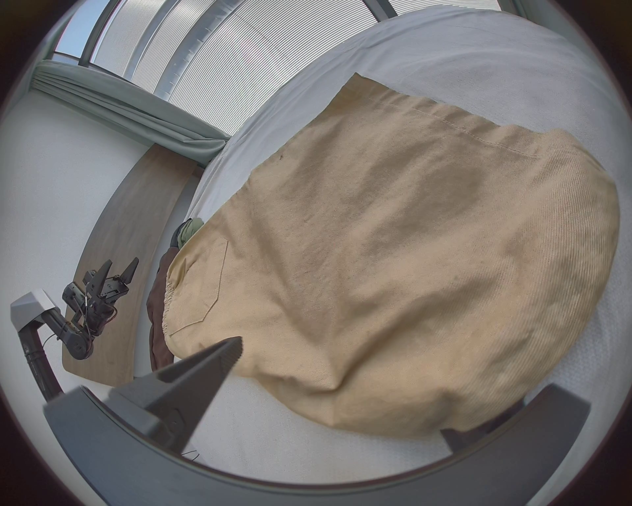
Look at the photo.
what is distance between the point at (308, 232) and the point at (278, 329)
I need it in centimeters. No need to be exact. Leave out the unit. 8
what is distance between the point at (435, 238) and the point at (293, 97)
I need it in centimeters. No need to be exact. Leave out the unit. 50
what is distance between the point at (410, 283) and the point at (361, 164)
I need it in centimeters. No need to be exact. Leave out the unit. 9
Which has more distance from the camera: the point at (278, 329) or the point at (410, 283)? point at (278, 329)
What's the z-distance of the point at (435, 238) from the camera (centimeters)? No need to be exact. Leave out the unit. 7
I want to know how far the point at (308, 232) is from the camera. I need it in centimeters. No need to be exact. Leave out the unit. 13
